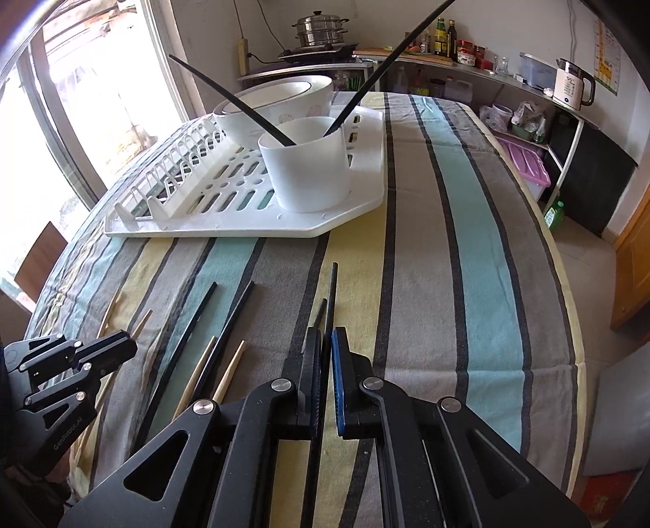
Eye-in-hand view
Please report the distance between the lens and the surface at 232,407. Give it in cm. Number only. 6.9
Between the surface at 255,261 and the surface at 404,291, which is nearer the lens? surface at 404,291
For this image, determine the depth of the surface at 518,188. Give it in cm. Number only. 20.8
The surface at 488,280 vs the surface at 358,413: is the first one farther from the camera? True or false? true
What's the camera's distance to the surface at 434,308 in cm? Number only. 15.1
